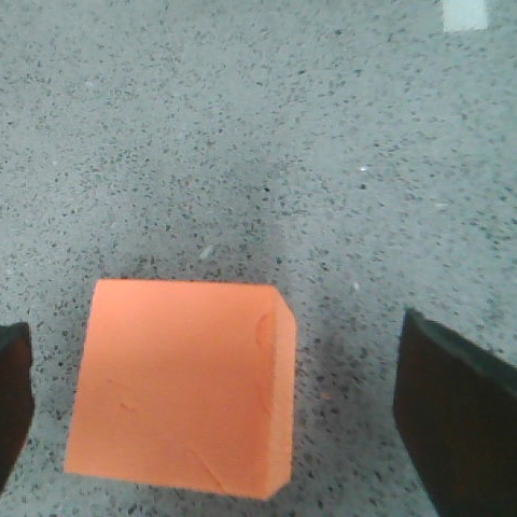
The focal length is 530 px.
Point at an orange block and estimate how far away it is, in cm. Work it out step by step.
Position in the image: (184, 406)
Endpoints: (175, 486), (202, 282)
Apparent span = √((202 − 175)² + (486 − 282)²) = 206 px
Actual span ≈ 5.9 cm
Depth = focal length × actual span ÷ apparent span = 530 × 5.9 ÷ 206 = 15.2 cm
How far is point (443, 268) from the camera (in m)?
0.210
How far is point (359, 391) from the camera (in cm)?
20.2
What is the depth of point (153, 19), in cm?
29.0
